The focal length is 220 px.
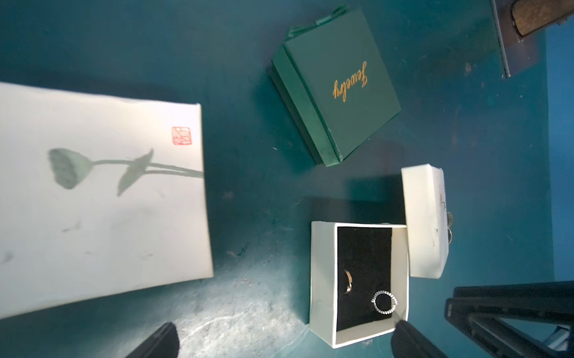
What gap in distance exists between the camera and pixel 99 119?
9.9cm

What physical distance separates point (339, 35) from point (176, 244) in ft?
0.55

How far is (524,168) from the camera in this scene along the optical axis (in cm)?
37.4

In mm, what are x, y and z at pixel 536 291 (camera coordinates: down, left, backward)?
(64, -152, -129)

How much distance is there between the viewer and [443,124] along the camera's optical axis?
0.911 feet

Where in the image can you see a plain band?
(348,281)

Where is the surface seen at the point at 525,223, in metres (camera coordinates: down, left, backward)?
(0.070, -0.402, -0.367)

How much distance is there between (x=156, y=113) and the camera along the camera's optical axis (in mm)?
110

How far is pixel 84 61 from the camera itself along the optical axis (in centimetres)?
12.7

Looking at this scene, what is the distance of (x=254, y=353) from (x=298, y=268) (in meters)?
0.07

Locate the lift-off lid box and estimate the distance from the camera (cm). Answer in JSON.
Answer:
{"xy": [322, 280], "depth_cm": 16.5}

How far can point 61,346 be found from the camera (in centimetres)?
11.0

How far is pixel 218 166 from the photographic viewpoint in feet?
0.51

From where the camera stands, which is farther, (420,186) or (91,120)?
(420,186)

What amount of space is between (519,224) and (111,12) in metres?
0.56

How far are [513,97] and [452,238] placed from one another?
0.877 feet

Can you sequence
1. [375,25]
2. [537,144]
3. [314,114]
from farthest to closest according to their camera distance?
[537,144] → [375,25] → [314,114]

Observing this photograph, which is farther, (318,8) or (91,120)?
(318,8)

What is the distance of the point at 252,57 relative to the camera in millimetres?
172
